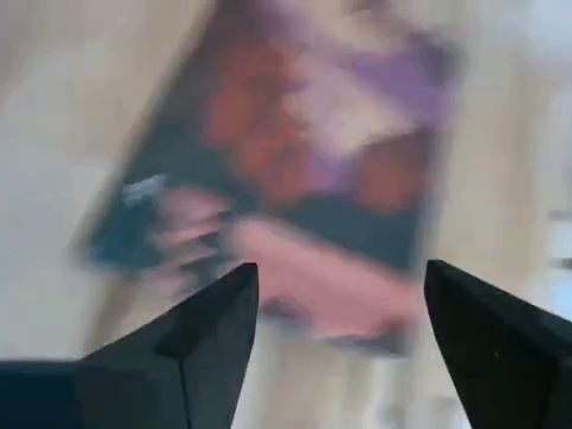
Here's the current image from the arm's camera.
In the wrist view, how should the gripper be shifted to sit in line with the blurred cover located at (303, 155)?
0.016 meters to the left, 0.006 meters up.
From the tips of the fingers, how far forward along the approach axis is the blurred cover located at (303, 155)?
About 0.134 meters.
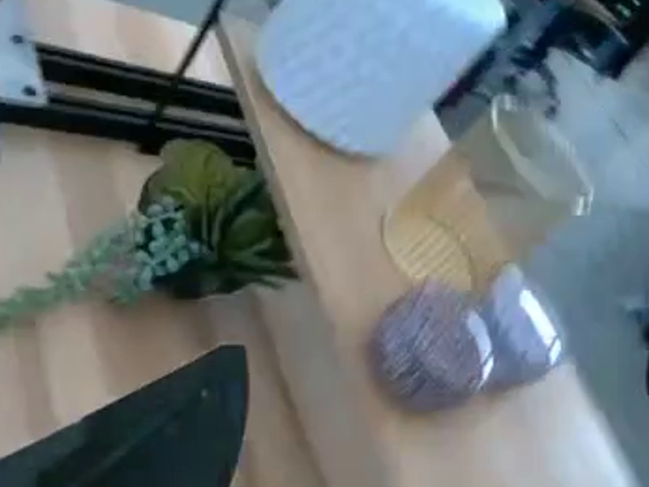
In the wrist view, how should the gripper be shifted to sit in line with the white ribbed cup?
0.027 meters to the left, 0.059 meters up.
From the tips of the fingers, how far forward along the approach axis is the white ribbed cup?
About 0.281 meters.
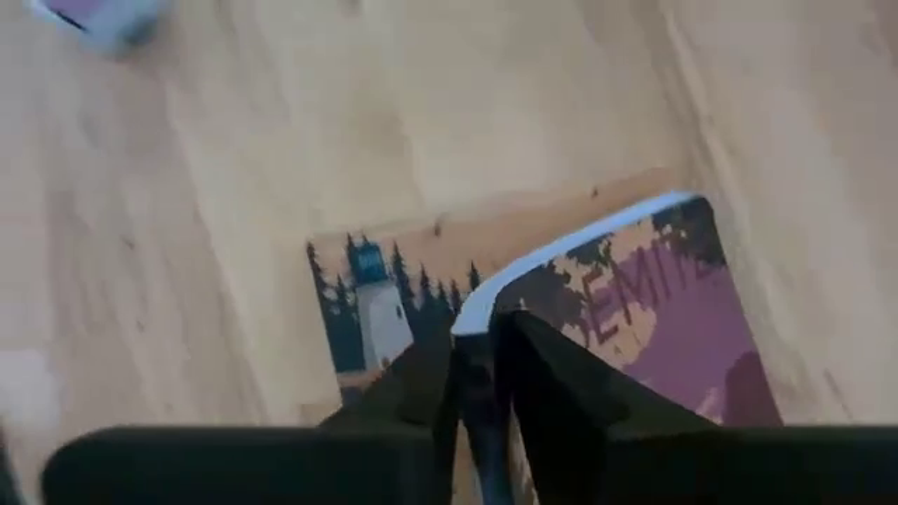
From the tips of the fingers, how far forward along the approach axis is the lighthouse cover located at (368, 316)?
About 0.065 meters.
